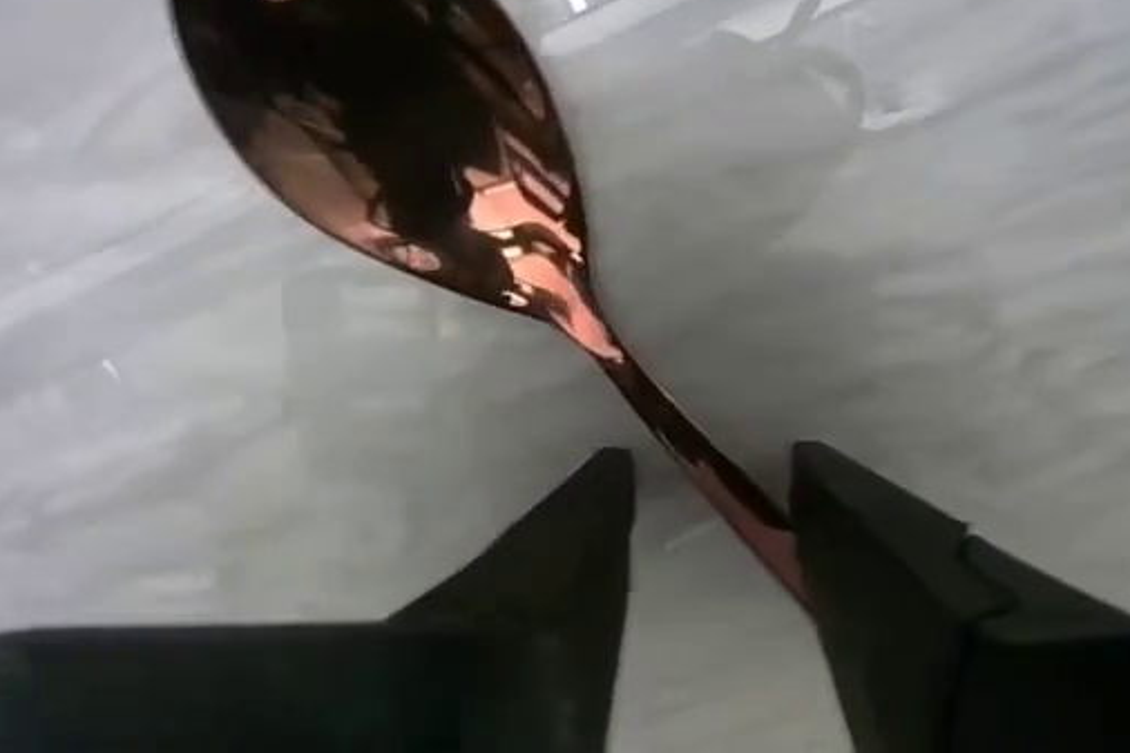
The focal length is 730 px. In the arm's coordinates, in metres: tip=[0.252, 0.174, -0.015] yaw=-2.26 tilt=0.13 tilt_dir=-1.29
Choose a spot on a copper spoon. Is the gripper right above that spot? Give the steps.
Copper spoon: at (407, 130)
Where the gripper would land: (711, 484)
Error right in the image: about -0.038 m
Error up in the image: about 0.051 m
Image right, in the arm's axes = (cos(yaw), sin(yaw)) = (cos(-2.26), sin(-2.26)) = (-0.636, -0.772)
Image up, in the arm's axes = (-sin(yaw), cos(yaw)) = (0.772, -0.636)
Move = error right * image right + error up * image up = -0.038 * (-0.636, -0.772) + 0.051 * (0.772, -0.636) = (0.064, -0.003) m
Target = tip + move = (0.252, 0.174) + (0.064, -0.003) = (0.316, 0.171) m
Length of the move = sqrt(0.064^2 + (-0.003)^2) = 0.064 m
Lined up (within 0.02 m)? 0.064 >= 0.02, so no
